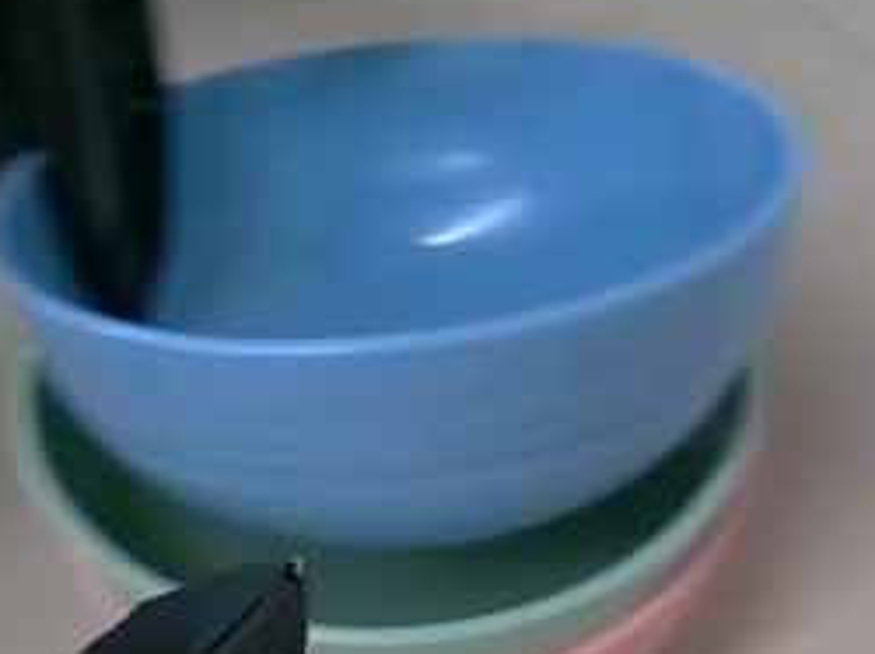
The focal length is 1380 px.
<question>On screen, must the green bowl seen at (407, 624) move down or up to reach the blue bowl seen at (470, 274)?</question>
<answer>up</answer>
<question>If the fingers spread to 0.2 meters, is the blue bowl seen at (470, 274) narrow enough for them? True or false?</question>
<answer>true</answer>
